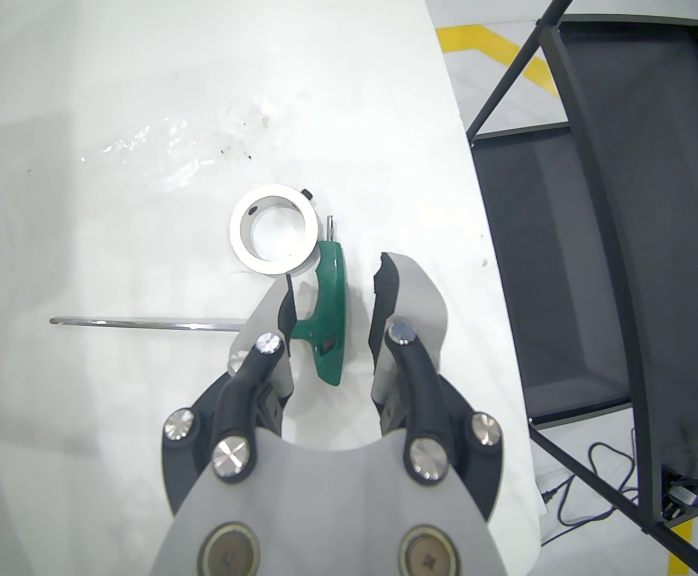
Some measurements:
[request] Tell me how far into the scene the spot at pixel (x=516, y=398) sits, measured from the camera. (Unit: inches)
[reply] Close to 5.6 in.
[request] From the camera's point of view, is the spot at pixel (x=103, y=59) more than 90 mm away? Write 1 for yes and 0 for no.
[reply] 1
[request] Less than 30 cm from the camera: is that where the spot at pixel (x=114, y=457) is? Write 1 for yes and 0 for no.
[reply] 1
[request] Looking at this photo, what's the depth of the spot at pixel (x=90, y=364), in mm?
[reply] 154 mm, roughly.
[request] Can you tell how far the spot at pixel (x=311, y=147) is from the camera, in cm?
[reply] Maybe 15.1 cm.
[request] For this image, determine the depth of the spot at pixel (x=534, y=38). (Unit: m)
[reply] That's 0.381 m.
